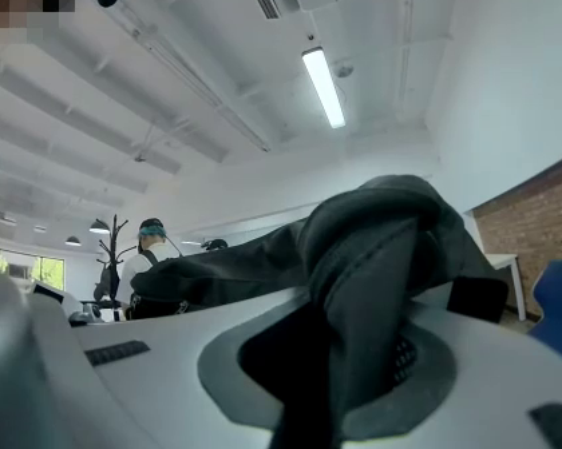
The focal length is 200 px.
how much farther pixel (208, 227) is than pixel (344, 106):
5.9 feet
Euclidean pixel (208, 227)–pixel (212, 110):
7.7 feet
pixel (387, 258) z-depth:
0.2 feet
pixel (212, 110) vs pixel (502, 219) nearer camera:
pixel (502, 219)
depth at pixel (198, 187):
14.8 feet
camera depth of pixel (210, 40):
5.4 feet
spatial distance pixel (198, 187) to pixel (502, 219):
17.4 feet
